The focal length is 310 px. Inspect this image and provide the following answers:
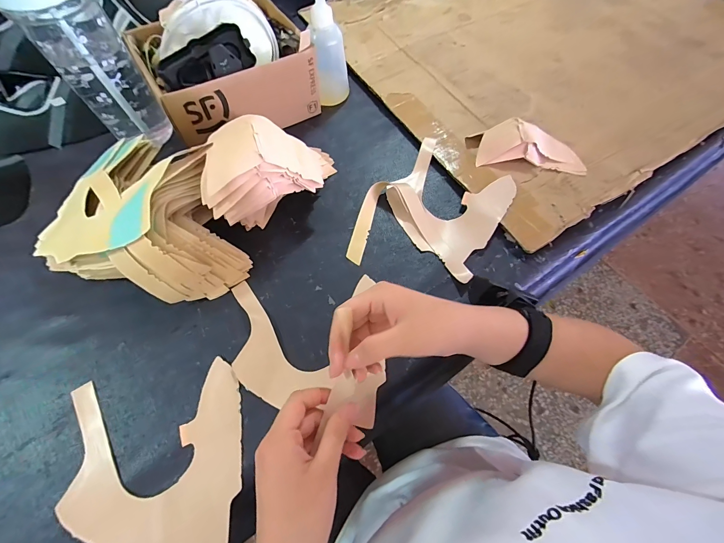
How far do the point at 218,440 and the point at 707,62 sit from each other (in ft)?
2.934

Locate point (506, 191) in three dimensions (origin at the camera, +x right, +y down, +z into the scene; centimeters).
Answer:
(19.3, -10.6, 41.7)

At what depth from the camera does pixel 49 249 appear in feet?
1.079

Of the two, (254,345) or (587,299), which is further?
(587,299)

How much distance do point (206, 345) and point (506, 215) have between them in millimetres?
390

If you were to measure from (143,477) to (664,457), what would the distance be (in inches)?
16.35

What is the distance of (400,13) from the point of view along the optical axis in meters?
0.595

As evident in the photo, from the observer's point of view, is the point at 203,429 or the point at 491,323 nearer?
the point at 491,323

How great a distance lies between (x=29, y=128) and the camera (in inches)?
17.33

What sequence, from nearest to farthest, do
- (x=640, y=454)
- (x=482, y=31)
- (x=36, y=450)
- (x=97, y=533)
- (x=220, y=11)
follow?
(x=640, y=454)
(x=97, y=533)
(x=36, y=450)
(x=220, y=11)
(x=482, y=31)

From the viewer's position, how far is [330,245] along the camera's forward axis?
0.396 metres

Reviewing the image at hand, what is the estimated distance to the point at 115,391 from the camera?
1.047ft

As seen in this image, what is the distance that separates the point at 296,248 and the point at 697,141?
1.973ft

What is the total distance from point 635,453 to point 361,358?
0.217m

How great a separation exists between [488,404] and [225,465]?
0.944m

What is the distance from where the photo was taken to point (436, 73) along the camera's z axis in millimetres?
521

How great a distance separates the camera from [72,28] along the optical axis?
0.333 meters

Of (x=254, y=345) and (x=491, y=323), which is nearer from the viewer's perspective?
(x=491, y=323)

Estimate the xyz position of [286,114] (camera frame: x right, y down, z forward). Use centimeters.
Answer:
(-11.1, -23.0, 46.0)

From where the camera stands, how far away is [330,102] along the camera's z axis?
0.497 meters

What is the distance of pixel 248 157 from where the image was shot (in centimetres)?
30.5

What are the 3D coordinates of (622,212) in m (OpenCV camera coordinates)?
(0.352, -0.079, 0.425)

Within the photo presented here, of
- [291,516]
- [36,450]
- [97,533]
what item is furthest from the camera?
[36,450]
